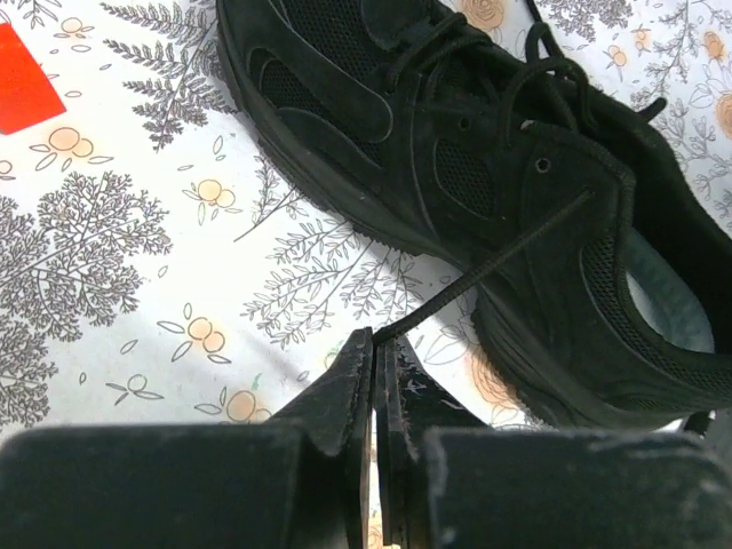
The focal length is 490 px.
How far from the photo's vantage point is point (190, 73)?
22.8 centimetres

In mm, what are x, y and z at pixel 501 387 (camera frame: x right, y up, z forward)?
(68, -56, 242)

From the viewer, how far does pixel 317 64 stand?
181 millimetres

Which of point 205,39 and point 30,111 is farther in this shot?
point 205,39

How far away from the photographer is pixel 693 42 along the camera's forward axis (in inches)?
13.10

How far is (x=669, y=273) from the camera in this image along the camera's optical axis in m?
0.189

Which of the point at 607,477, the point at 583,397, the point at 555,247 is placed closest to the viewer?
the point at 607,477

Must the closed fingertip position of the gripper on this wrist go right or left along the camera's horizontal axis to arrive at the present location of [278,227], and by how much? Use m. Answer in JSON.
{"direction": "left", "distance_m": 0.044}

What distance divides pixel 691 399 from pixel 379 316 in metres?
0.129

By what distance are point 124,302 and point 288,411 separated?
145 millimetres

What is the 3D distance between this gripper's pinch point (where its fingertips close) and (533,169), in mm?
73

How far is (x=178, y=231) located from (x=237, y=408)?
3.12 inches

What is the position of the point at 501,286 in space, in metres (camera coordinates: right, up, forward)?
(0.052, -0.005, 0.186)

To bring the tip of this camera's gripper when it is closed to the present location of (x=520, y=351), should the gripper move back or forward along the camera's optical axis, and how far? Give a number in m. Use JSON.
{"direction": "forward", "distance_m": 0.055}

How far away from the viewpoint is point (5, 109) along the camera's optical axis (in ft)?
0.621

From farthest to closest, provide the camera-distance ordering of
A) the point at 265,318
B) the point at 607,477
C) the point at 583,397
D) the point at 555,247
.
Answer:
the point at 265,318, the point at 583,397, the point at 555,247, the point at 607,477

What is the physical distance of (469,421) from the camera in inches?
3.06

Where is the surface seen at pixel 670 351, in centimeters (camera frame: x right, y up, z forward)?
(10.3, -2.6, 16.0)

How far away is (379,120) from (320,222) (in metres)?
0.068

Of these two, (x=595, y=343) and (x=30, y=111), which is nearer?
(x=595, y=343)

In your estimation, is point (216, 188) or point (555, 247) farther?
point (216, 188)

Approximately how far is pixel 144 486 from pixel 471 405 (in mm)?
221

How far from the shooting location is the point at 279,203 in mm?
228

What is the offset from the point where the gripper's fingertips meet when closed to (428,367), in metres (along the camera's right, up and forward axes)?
(0.025, -0.024, 0.084)

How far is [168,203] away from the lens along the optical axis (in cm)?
21.5

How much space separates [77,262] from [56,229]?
0.015 m

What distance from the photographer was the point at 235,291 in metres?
0.216
